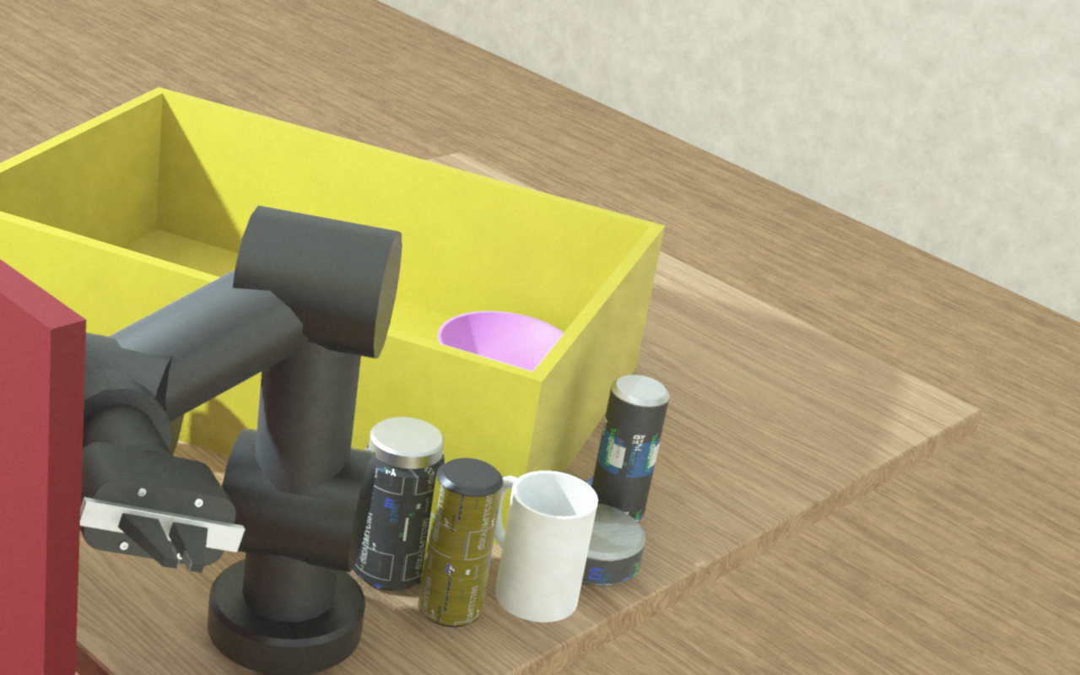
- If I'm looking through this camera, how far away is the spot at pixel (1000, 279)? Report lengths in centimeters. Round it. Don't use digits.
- four hundred forty-two centimetres
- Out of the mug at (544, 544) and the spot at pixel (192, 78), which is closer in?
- the mug at (544, 544)
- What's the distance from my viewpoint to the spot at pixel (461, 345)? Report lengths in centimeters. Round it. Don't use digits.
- one hundred seventy-four centimetres
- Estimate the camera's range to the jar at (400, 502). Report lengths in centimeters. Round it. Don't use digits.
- one hundred thirty-one centimetres
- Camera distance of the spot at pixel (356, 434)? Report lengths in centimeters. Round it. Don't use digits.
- one hundred forty-five centimetres
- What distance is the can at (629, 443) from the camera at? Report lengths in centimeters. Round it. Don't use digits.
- one hundred forty-six centimetres
